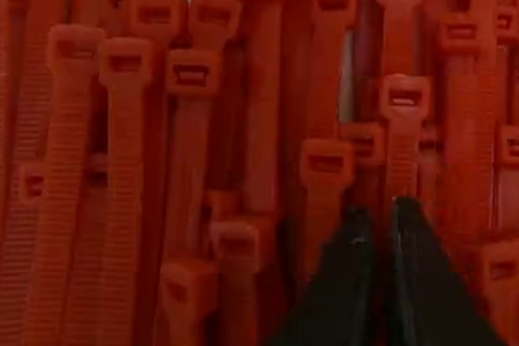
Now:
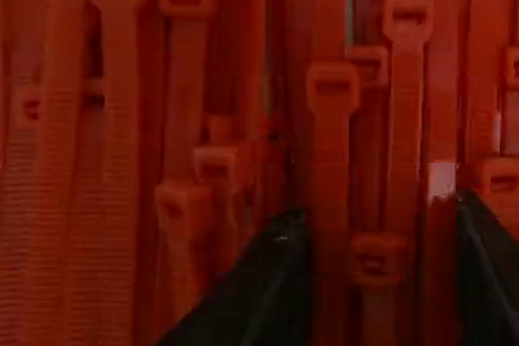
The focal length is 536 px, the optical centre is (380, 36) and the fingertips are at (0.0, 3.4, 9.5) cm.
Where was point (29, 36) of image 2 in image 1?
[34, 111]
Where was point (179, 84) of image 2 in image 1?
[182, 163]
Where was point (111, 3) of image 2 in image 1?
[118, 82]
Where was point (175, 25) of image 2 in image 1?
[179, 103]
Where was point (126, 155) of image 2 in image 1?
[127, 234]
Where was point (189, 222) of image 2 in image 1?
[193, 303]
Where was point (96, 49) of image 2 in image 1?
[101, 126]
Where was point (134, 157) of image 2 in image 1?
[135, 237]
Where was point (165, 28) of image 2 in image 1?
[170, 106]
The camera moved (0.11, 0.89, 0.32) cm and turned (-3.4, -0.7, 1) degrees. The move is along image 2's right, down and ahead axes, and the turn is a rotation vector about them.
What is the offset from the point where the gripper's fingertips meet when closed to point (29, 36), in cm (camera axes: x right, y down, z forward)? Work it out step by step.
Match in image 1: (34, 111)
Lens distortion: small
Without the rotation = (34, 111) rotated by (3.4, 0.7, -1) degrees = (47, 84)
Shift in y = 84 - 36 = 48 px
Pixels from centre = 84 - 36 = 48 px
Depth = (focal length * move down - pixels from centre * move ahead) / shift = (536 * 0.89 - 48 * 0.32) / 48 = (477.04 - 15.36) / 48 = 461.68 / 48 = 9.6 cm
Right of the camera = (x - centre x) * depth / focal length = (29 - 380) * 9.6 / 536 = -6.3 cm
Down from the camera = (y - centre y) * depth / focal length = (36 - 36) * 9.6 / 536 = 0.0 cm
Offset = (right, down, depth) - fingertips = (-6.3, 0.0, 9.6) - (0.0, 3.4, 9.5) = (-6.3, -3.4, 0.1) cm
If I closed now, would that point be between the fingertips? no
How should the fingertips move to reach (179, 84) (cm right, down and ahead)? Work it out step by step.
Match in image 1: (182, 163)
Lens distortion: small
Without the rotation = (182, 163) rotated by (3.4, 0.7, -1) degrees = (194, 133)
Shift in y = 133 - 84 = 49 px
Pixels from centre = 133 - 36 = 97 px
Depth = (focal length * move down - pixels from centre * move ahead) / shift = (536 * 0.89 - 97 * 0.32) / 49 = (477.04 - 31.04) / 49 = 446 / 49 = 9.1 cm
Right of the camera = (x - centre x) * depth / focal length = (179 - 380) * 9.1 / 536 = -3.4 cm
Down from the camera = (y - centre y) * depth / focal length = (84 - 36) * 9.1 / 536 = 0.8 cm
Offset = (right, down, depth) - fingertips = (-3.4, 0.8, 9.1) - (0.0, 3.4, 9.5) = (-3.4, -2.6, -0.4) cm
If I closed now, would that point be between the fingertips? no
